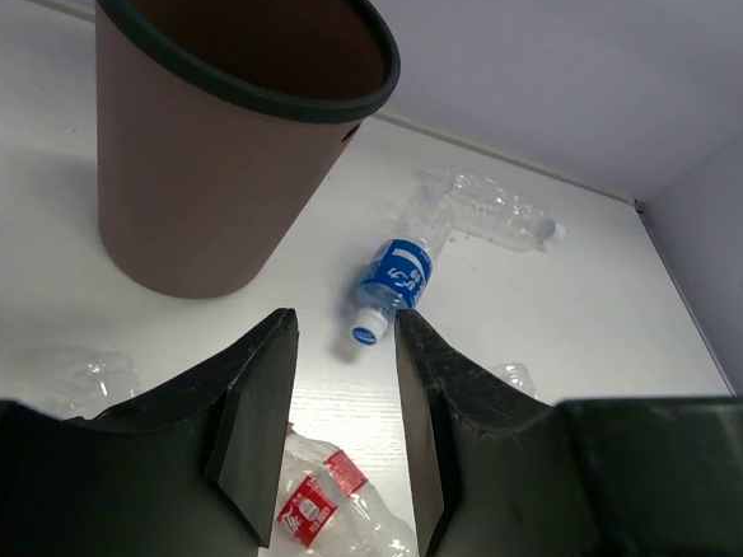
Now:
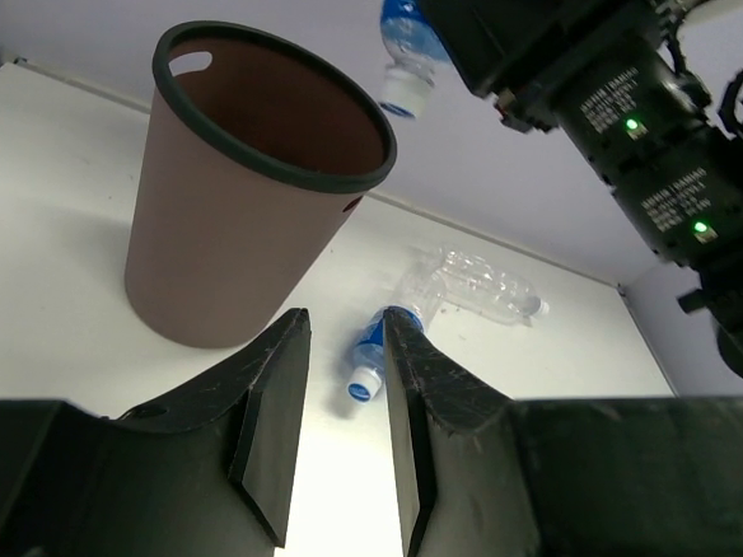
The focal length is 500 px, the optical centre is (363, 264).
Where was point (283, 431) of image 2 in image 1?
on the gripper
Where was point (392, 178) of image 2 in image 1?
[394, 97]
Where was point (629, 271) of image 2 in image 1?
[647, 186]
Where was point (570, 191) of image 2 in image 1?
[590, 101]
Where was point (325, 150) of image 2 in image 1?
[315, 67]
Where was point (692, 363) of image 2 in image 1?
[710, 282]
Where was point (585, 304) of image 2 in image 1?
[601, 224]
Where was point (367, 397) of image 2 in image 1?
[373, 341]
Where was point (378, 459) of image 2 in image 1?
[387, 405]
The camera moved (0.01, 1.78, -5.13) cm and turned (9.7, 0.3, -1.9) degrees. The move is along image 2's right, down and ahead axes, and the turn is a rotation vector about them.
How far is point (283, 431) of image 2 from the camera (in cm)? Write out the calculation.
In image 1: it moves with the camera, so can't triangulate
Depth by eye ≈ 10.2 cm
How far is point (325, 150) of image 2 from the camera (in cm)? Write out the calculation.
In image 1: (315, 67)
Lens distortion: small
With the camera's turn undone = (315, 67) rotated by (-9.7, -0.3, 1.9) degrees = (320, 158)
Shift in y = 158 - 150 = 8 px, too small to triangulate
Depth by eye ≈ 47.1 cm
